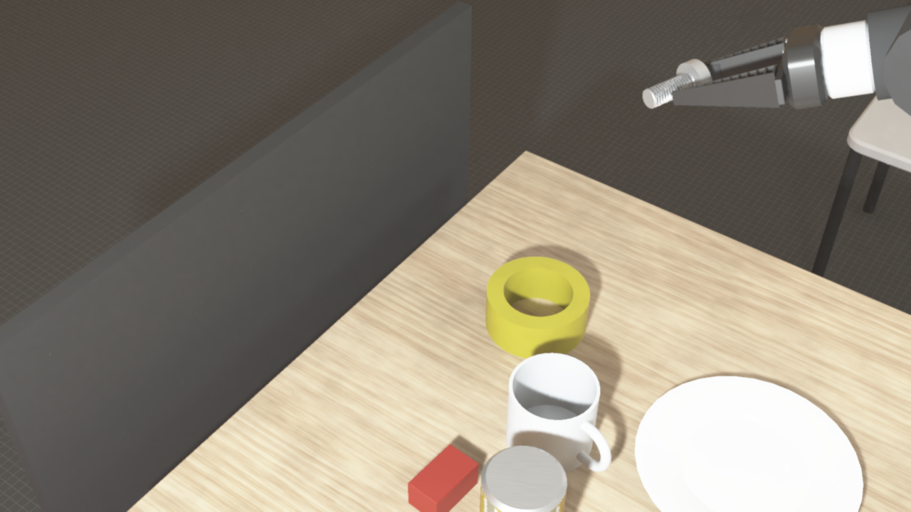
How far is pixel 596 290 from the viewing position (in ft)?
4.166

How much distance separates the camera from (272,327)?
1.312m

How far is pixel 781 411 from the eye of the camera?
3.698 ft

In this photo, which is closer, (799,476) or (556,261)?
(799,476)

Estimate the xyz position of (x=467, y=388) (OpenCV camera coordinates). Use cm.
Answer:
(1.2, 14.0, 116.0)

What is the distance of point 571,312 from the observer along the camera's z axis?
3.859 ft

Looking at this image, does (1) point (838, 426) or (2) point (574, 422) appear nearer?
(2) point (574, 422)

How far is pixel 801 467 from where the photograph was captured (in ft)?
3.557

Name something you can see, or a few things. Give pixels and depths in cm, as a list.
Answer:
- mug (556,400): 113.2 cm

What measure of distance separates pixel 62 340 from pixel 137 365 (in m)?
0.118

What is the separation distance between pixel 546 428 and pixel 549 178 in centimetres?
46.9

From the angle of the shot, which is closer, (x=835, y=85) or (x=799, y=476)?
(x=835, y=85)

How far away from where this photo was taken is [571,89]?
3.210 metres

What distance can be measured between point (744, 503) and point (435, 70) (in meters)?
0.648

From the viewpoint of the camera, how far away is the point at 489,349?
1201 millimetres

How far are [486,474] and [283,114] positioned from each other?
229.7cm

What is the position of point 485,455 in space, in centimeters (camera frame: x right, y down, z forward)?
(2.9, 19.8, 109.7)

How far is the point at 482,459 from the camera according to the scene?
1094 millimetres
